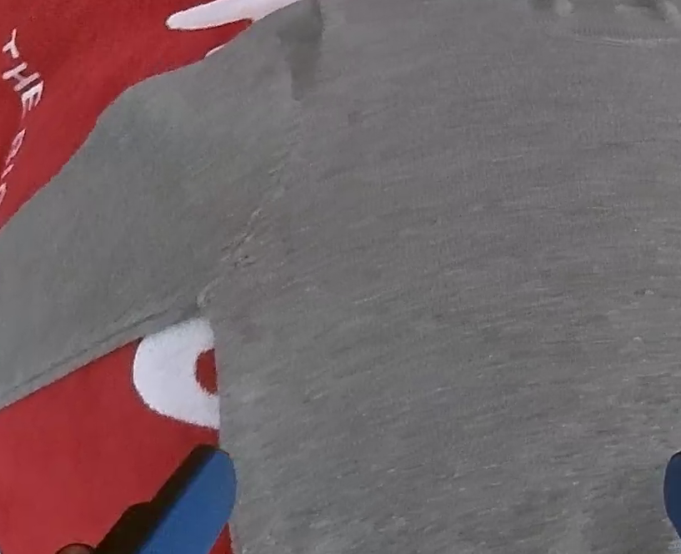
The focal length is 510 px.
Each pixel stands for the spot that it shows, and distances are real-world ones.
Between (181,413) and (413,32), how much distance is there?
227 mm

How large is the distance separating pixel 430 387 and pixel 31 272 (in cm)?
25.9

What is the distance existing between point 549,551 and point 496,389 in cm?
7.1

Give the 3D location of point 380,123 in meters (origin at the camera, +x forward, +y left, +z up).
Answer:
(0.240, -0.017, 0.073)

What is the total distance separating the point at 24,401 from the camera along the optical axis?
27.5cm

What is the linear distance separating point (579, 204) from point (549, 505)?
128mm

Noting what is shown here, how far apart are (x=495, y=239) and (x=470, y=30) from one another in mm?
124

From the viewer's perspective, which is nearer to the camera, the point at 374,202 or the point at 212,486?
the point at 212,486

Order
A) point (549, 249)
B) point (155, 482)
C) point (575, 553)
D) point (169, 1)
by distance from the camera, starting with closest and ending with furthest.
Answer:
point (575, 553), point (549, 249), point (155, 482), point (169, 1)

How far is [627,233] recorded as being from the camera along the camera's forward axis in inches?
7.66

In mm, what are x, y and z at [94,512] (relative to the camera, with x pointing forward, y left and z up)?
(239, 141, -123)

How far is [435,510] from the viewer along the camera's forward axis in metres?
0.19

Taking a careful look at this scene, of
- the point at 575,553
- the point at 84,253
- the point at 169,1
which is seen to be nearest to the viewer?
the point at 575,553

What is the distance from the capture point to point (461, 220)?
0.21 m

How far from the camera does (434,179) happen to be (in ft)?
0.73

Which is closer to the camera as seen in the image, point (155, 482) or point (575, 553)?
point (575, 553)

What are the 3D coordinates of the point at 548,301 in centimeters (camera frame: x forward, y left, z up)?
(19.5, -8.4, -1.0)

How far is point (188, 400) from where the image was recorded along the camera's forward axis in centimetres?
23.5

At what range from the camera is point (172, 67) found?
12.53 inches

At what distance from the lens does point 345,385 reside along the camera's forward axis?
209 mm

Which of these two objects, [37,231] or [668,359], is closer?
[668,359]

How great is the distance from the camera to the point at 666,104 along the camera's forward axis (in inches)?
8.18

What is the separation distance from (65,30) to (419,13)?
0.29 meters
